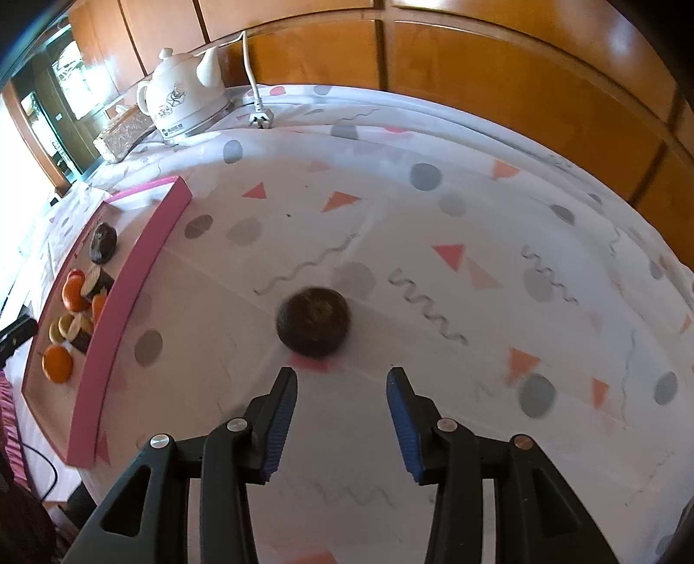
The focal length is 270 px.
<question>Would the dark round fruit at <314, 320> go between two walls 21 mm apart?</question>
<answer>no</answer>
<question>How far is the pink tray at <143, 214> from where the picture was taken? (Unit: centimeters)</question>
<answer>I'd estimate 24.8 cm.</answer>
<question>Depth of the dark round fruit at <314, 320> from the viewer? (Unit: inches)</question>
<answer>Somewhere near 5.9 in.</answer>
